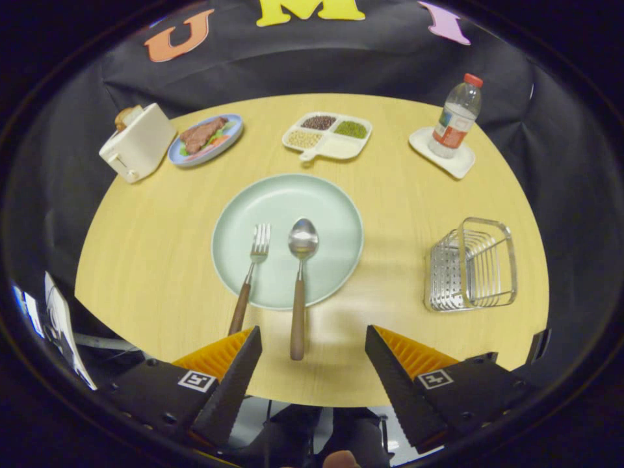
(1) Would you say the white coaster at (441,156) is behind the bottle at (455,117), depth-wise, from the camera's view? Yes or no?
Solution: Yes
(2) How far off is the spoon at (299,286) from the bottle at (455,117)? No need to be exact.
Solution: Approximately 41 centimeters.
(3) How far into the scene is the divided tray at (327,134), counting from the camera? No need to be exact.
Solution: 38 centimeters.
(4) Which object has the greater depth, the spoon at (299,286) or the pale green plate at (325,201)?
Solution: That would be the pale green plate.
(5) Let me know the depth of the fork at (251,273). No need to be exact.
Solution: About 24 centimeters from the camera.
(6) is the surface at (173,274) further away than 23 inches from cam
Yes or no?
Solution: No
